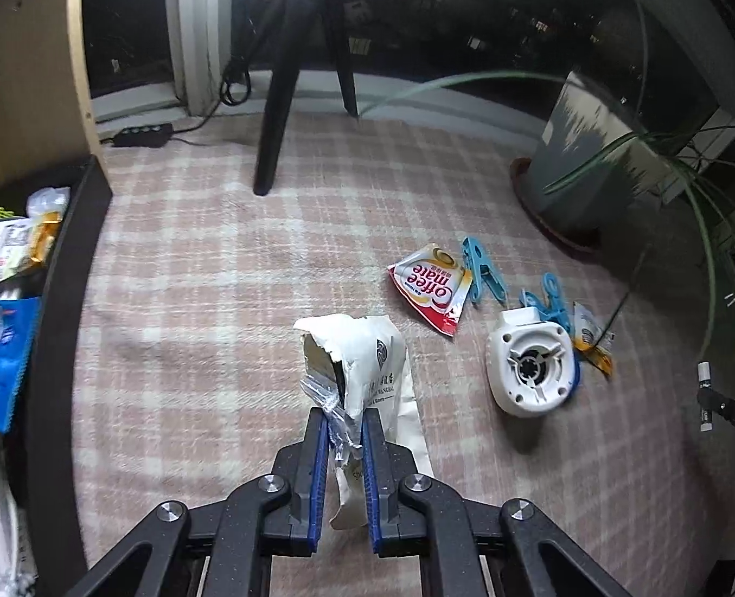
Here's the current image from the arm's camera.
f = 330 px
[request] how far away is the potted plant at pixel 590,148 from the Coffee-mate sachet at pixel 430,289
In mm, please.
[reply] 190 millimetres
[request] What's the depth of the yellow wrapper at pixel 587,340 in this frame (mm)?
[reply] 246 millimetres
[request] The Coffee-mate sachet at pixel 430,289 — depth (mm)?
[reply] 234 millimetres
[request] How far from the camera would you say the potted plant at pixel 590,148 is (mm)?
[reply] 213 millimetres
[request] which is nearer, the spot at 376,127 or the bench at pixel 199,300
[reply] The bench at pixel 199,300
[request] Next: depth of the spot at 391,296 minus depth of the spot at 194,444. In mm, please.
[reply] 69 millimetres
[request] What's the spatial distance between the bench at pixel 199,300 and the yellow wrapper at pixel 587,340 (mm)?
[reply] 309 millimetres
[request] Which one is more in the foreground, the spot at 608,463 or the spot at 77,389?
[reply] The spot at 77,389
